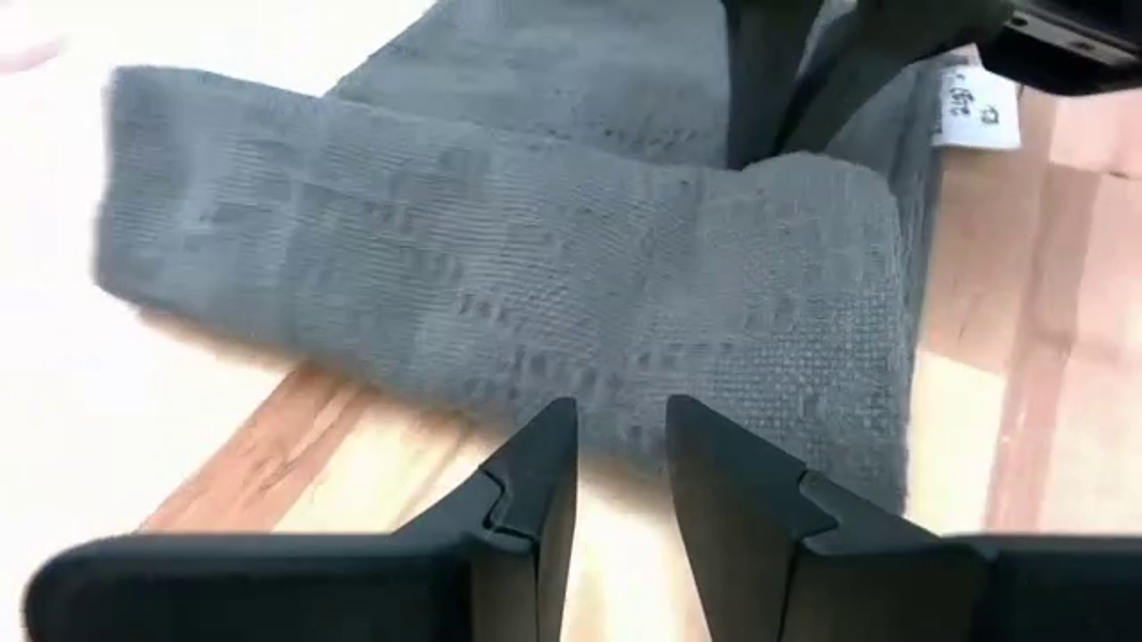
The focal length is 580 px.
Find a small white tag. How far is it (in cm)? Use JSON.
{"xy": [980, 109], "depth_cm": 22.6}
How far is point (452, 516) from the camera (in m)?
0.062
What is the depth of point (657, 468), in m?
0.138
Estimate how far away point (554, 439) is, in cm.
8.3
